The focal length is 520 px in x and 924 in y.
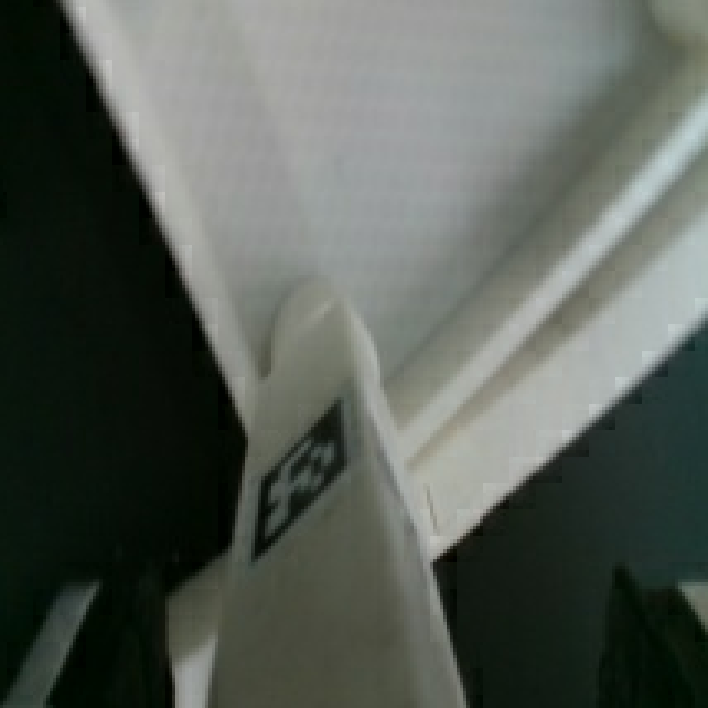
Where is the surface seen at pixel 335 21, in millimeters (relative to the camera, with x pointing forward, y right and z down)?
(174, -6, -63)

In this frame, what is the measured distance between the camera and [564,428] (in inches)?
7.23

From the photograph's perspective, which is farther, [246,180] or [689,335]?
[689,335]

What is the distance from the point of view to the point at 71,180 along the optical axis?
164mm

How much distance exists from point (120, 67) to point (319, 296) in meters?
0.074

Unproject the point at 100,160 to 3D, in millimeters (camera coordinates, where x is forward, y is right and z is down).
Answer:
(165, -80, -34)

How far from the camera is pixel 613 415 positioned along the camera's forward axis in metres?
0.224

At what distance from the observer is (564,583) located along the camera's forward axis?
23.1cm

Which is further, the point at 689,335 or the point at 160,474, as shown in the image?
the point at 689,335

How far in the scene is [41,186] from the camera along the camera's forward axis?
16.2 centimetres

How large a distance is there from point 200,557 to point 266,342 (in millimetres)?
51

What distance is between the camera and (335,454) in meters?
0.110

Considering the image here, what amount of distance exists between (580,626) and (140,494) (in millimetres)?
188

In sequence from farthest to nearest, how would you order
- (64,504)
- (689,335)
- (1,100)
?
(689,335), (64,504), (1,100)

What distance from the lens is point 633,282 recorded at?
0.182 m

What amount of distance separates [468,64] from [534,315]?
2.19 inches

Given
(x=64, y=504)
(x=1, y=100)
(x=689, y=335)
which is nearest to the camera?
(x=1, y=100)

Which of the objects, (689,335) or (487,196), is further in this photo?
(689,335)

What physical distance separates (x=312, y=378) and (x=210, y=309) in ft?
0.198

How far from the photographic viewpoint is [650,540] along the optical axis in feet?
0.782

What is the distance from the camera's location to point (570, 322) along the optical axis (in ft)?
0.590

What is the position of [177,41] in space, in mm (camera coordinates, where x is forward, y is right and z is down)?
(164, -56, -55)

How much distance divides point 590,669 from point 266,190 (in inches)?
7.46
